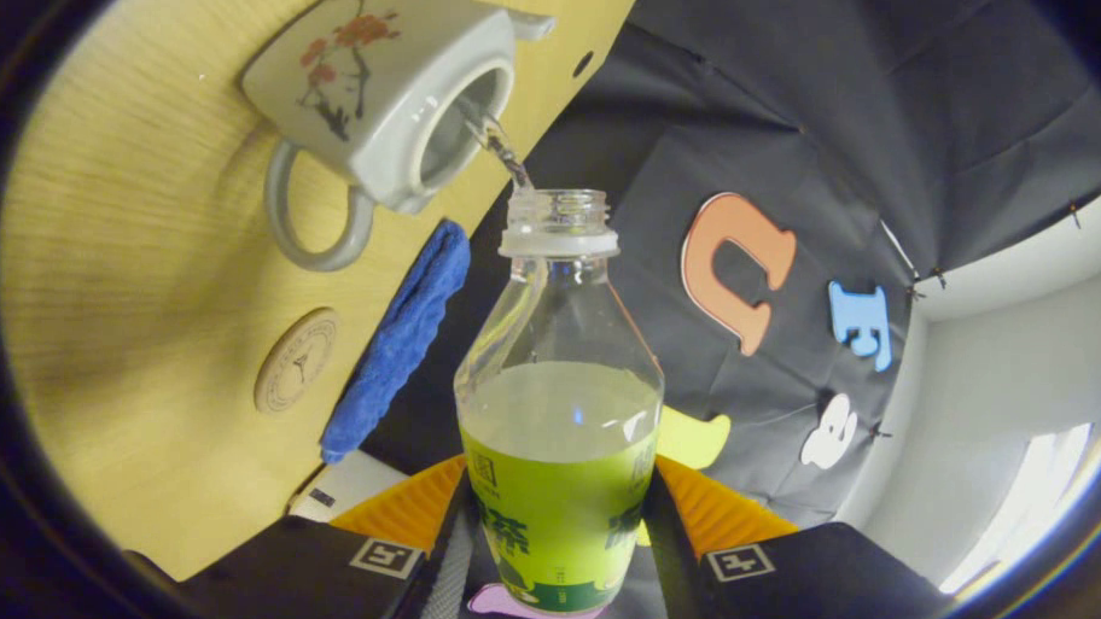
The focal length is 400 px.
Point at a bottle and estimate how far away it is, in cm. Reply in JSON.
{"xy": [558, 381], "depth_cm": 9.4}
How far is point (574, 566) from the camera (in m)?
0.103
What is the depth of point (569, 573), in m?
0.104
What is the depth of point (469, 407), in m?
0.100
